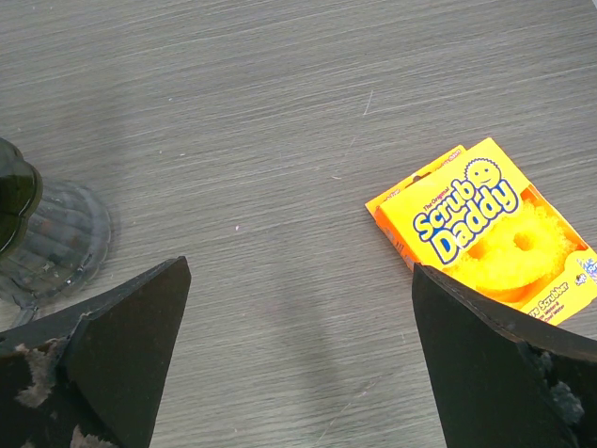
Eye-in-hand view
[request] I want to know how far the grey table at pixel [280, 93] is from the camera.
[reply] 15.3 inches
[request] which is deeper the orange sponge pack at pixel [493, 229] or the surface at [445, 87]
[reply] The surface at [445, 87]
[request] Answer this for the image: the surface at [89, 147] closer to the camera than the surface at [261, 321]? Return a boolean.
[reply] False
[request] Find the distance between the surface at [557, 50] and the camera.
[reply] 14.8 inches
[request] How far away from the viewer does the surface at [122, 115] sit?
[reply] 15.7 inches
